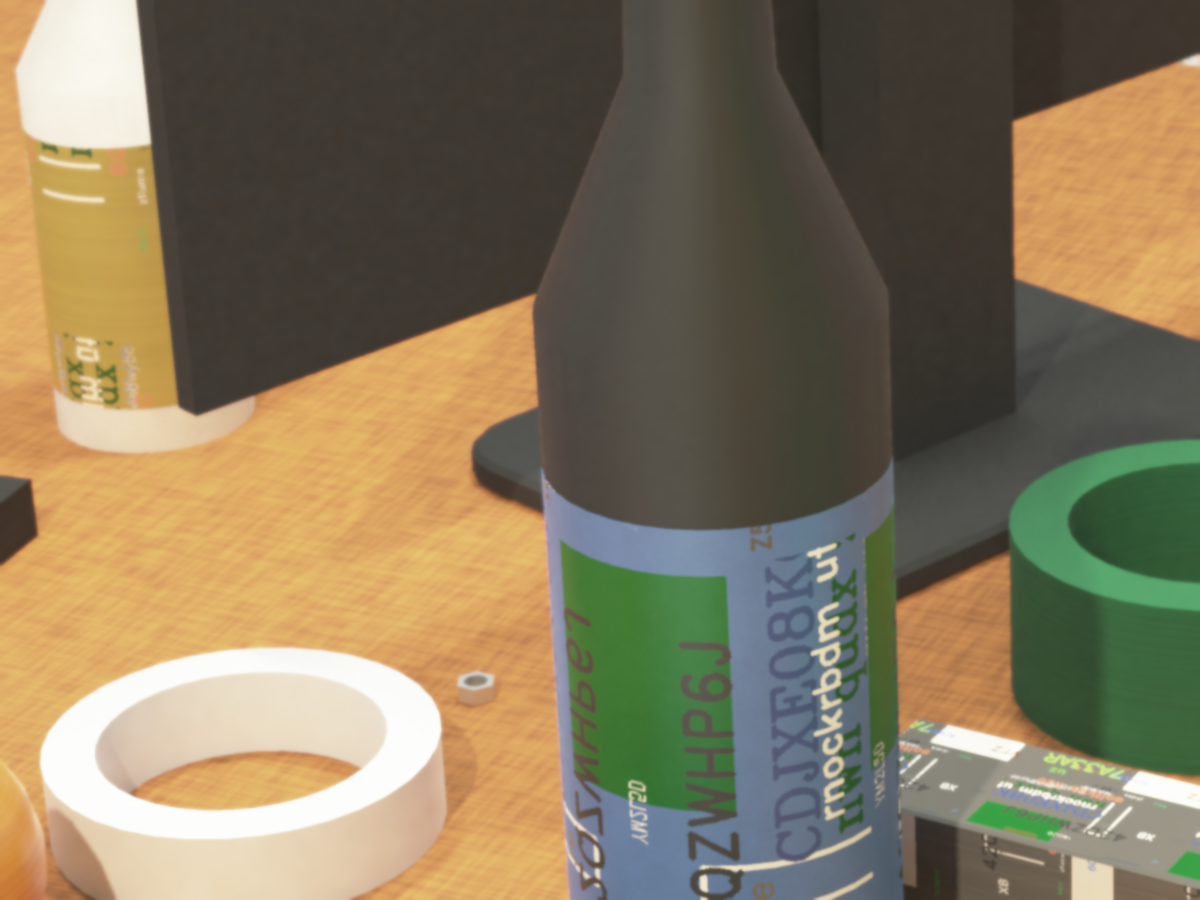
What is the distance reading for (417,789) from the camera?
98.7 cm

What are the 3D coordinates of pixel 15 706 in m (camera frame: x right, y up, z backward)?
(-0.162, -0.071, -1.083)

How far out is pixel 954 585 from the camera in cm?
112.1

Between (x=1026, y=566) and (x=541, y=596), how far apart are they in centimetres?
16.5

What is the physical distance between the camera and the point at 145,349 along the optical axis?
1224 mm

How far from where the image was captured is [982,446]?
3.887ft

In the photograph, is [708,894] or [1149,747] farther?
[1149,747]

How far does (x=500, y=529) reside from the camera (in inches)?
46.14

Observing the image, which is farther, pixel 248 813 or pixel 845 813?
pixel 248 813

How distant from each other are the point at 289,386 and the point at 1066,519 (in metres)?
0.330

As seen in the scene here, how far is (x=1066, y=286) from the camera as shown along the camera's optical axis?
1327 mm

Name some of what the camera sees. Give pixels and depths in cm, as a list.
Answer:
- nut (476, 688): 106.7 cm

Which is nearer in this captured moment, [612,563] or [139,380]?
[612,563]

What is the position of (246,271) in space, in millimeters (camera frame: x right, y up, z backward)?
(-93, 47, -1028)

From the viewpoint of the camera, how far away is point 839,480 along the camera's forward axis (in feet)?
2.680

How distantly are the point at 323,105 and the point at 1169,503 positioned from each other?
0.847 ft

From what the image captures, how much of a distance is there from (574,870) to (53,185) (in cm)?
41.3

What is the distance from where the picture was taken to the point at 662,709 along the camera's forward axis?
831 millimetres
